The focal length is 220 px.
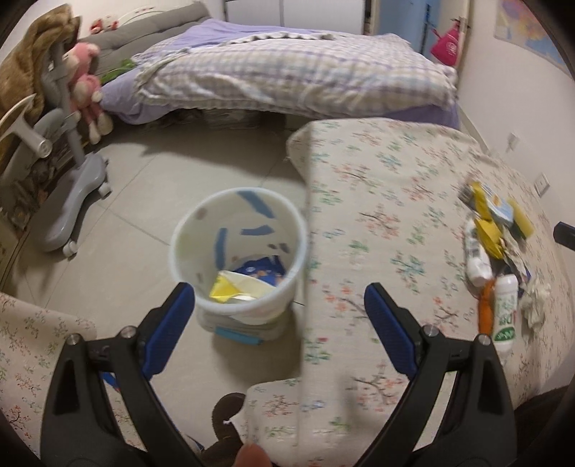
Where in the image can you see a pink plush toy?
(86, 83)

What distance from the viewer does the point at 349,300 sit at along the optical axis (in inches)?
8.38

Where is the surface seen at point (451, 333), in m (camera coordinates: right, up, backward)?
(0.196, -0.122, -0.169)

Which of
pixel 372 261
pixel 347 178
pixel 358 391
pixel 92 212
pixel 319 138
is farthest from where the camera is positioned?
pixel 92 212

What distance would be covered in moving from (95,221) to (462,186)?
117.2cm

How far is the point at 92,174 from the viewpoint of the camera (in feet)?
2.39

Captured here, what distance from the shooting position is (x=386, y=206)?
0.28m

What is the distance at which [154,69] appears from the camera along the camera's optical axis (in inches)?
24.66

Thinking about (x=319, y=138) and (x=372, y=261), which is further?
(x=319, y=138)

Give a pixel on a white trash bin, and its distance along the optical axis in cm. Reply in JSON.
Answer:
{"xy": [239, 252], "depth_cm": 42.9}

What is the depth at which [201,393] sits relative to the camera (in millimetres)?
383

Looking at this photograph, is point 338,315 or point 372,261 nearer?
point 338,315

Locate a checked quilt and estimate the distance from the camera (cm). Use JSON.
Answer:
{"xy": [288, 72], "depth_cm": 51.2}

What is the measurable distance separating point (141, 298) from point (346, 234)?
22.64 inches

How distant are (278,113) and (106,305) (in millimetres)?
1135

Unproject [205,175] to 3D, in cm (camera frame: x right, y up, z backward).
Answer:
(-27.8, 19.0, -79.6)

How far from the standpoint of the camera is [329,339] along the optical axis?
0.19 m

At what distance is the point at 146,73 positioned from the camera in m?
0.62

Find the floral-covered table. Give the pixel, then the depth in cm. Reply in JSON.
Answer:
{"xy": [388, 223], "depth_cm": 26.1}

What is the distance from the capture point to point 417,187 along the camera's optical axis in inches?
11.70

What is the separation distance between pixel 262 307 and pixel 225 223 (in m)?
0.18
